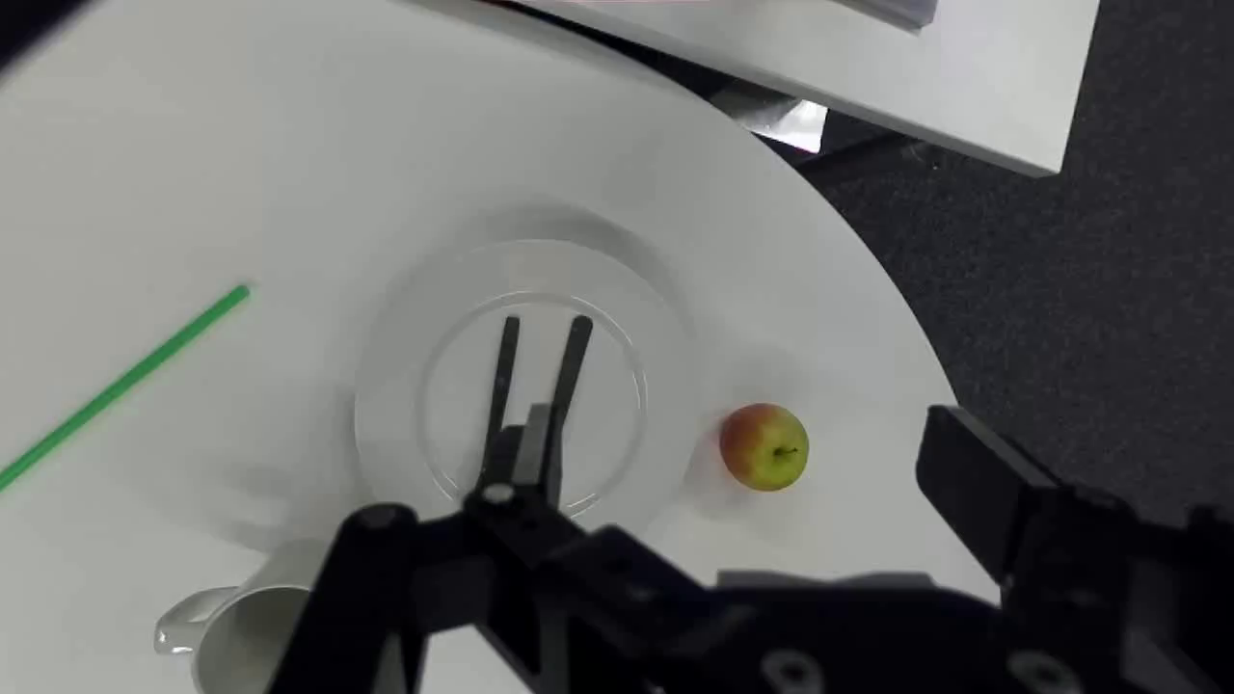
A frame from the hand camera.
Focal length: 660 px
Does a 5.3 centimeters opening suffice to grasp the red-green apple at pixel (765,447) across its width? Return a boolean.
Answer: False
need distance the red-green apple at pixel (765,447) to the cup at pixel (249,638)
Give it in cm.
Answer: 37 centimeters
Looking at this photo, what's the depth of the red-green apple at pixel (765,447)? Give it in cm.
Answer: 50 centimeters
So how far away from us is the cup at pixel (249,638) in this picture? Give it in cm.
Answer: 41 centimeters
